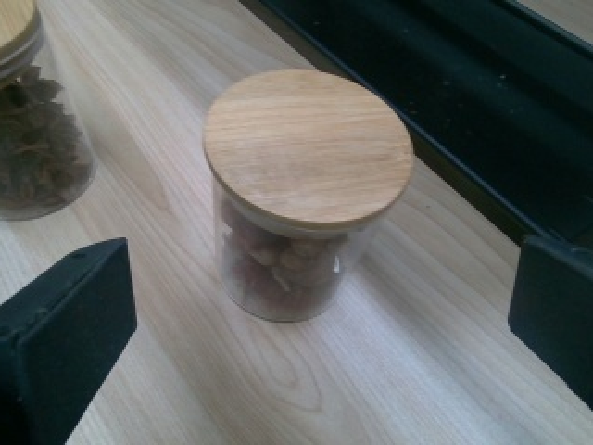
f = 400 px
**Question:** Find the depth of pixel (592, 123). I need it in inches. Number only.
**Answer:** 10.7

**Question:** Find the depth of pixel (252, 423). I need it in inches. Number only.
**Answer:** 6.2

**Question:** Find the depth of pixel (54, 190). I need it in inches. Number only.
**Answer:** 7.4

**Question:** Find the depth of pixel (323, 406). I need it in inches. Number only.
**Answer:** 6.5

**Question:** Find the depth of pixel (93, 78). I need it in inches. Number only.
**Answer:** 9.8

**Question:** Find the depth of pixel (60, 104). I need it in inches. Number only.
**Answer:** 6.6

